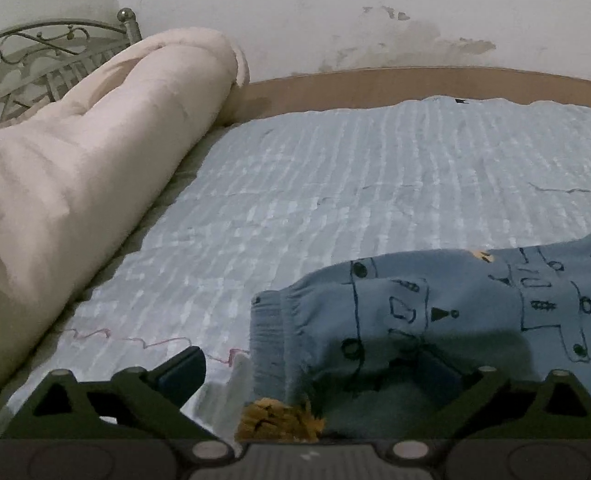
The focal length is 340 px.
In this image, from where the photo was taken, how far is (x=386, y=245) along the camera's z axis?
0.225 metres

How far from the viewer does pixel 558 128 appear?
33.6 centimetres

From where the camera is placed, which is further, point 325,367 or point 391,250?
point 391,250

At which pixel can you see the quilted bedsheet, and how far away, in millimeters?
[354,180], 318 millimeters

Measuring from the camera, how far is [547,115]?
0.371 m

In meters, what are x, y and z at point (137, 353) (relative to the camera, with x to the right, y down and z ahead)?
(-0.104, 0.071, 0.197)

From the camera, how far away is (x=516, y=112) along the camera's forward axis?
0.395 meters

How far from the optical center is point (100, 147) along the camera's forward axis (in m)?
0.295

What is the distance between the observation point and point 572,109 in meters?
0.372

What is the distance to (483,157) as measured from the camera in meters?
0.308

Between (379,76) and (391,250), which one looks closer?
(391,250)

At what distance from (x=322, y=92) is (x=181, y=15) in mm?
895

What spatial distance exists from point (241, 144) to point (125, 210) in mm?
207

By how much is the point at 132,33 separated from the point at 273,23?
70.0 centimetres

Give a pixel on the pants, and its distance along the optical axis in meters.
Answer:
[469, 318], 0.133 meters

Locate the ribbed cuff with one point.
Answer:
(269, 327)

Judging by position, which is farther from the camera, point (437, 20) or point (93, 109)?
point (437, 20)

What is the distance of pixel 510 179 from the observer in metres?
0.266

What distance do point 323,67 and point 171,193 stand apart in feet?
3.495

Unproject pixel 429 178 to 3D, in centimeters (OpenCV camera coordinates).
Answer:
(12.1, -5.8, 29.3)
